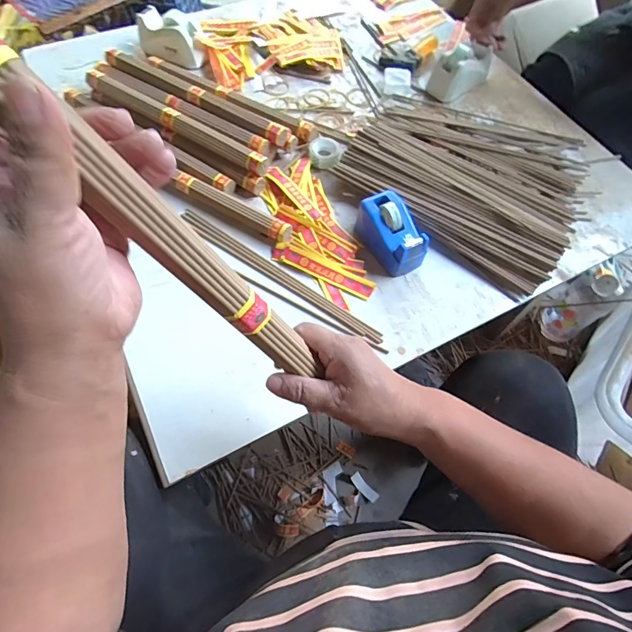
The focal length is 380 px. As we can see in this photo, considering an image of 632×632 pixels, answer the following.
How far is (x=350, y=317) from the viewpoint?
18.41 inches

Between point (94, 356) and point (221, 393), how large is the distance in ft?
0.837

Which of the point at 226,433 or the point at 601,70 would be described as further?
the point at 601,70

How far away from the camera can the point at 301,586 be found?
0.201m

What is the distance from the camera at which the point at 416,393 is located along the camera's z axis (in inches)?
11.21

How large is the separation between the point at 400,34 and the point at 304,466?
0.878 m

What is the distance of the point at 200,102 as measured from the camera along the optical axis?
1.852 ft

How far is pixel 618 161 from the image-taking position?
0.610 meters

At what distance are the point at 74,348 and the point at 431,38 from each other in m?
0.839

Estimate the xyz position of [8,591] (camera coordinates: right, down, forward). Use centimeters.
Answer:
(-13.5, 12.1, 16.6)

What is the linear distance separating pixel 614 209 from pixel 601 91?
26.1 cm

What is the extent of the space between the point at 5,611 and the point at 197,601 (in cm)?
23.4

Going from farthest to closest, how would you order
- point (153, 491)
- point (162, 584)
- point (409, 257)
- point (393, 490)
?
point (393, 490) > point (409, 257) > point (153, 491) > point (162, 584)

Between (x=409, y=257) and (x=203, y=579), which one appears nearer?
(x=203, y=579)

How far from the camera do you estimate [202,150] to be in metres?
0.554

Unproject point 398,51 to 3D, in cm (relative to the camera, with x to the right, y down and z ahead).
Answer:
(15.2, -48.9, 72.1)

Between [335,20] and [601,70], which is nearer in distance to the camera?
[601,70]

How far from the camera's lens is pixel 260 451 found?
31.51 inches

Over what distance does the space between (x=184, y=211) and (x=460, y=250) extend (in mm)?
378

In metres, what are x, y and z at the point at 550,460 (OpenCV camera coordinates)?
(0.169, 0.104, 0.277)

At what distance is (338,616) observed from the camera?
0.181 m

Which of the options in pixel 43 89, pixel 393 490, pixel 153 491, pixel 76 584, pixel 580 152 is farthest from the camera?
pixel 393 490

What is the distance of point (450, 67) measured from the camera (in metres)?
0.639
